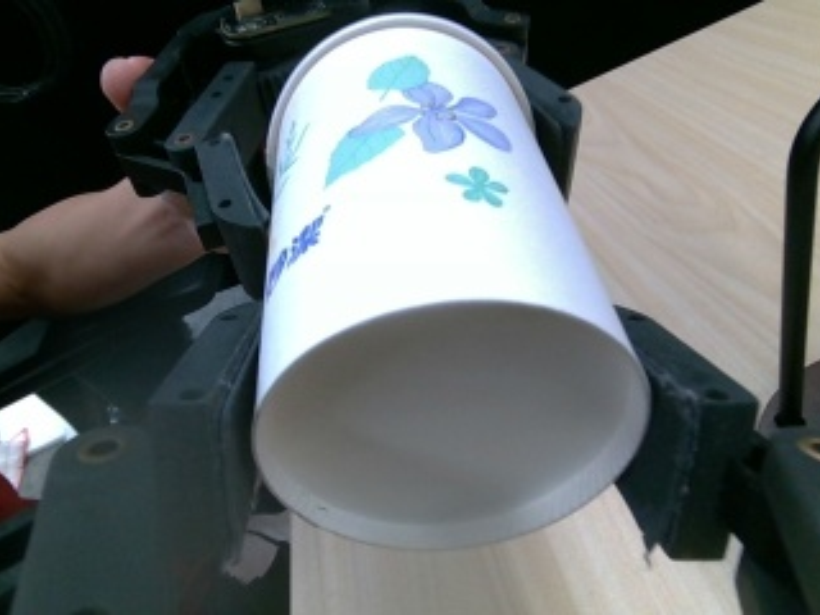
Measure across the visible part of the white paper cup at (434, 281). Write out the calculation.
Physical size ≈ 4.0 cm
Endpoints: (269, 273), (602, 290)
Size in the image = √((602 - 269)² + (290 - 273)²) = 333 px
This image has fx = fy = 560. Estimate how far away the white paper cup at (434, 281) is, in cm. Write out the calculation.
Depth = focal length × physical size / size in the image = 560 × 4.0 / 333 = 6.7 cm
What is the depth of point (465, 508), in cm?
7.5
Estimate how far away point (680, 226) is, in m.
0.299
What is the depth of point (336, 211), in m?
0.068
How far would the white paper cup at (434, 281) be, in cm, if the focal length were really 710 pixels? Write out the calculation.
Depth = focal length × physical size / size in the image = 710 × 4.0 / 333 = 8.5 cm
